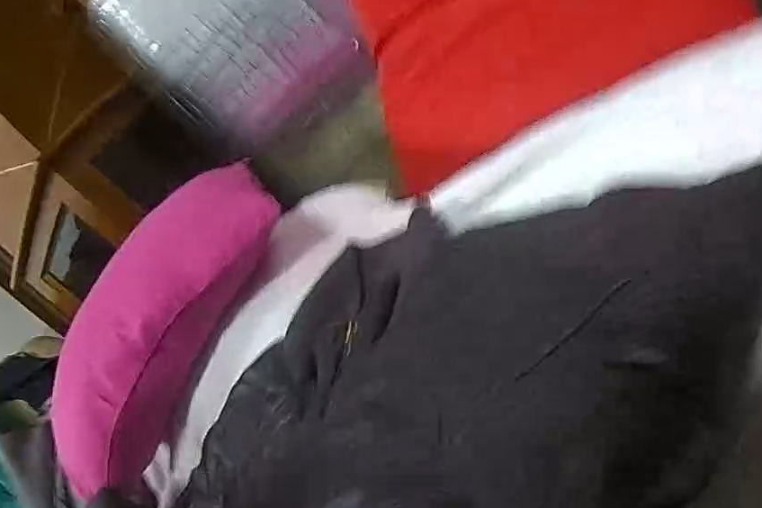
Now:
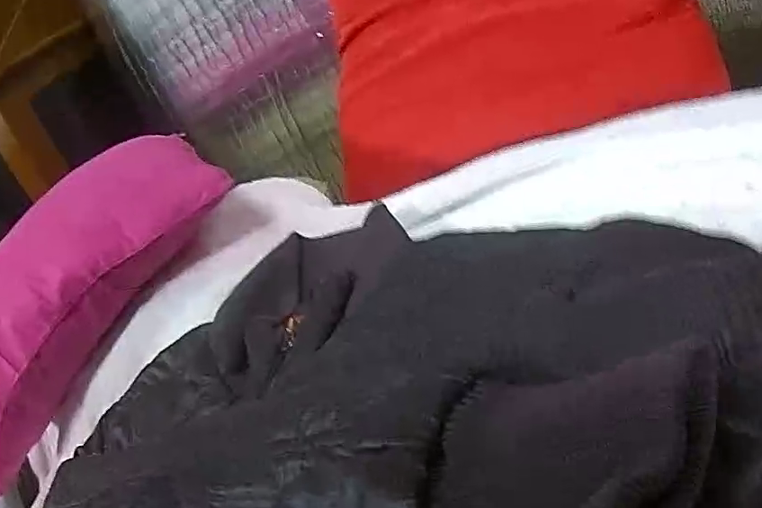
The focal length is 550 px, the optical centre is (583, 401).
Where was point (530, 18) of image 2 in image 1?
out of view
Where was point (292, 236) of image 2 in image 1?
[349, 245]
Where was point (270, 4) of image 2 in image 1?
[301, 26]
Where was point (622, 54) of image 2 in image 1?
[642, 7]
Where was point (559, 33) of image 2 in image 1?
out of view
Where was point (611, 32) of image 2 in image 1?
out of view
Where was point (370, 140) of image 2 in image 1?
[418, 136]
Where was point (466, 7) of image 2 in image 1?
out of view
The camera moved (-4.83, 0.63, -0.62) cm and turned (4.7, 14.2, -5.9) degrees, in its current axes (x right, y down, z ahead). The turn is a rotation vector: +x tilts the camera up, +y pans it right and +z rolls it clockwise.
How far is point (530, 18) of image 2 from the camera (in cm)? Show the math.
Same point in image 1: out of view, so can't triangulate
Depth by eye ≈ 40.6 cm
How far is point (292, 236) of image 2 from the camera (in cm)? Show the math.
Same point in image 1: (349, 245)
Lens distortion: too large to triangulate
Depth by eye ≈ 36.7 cm
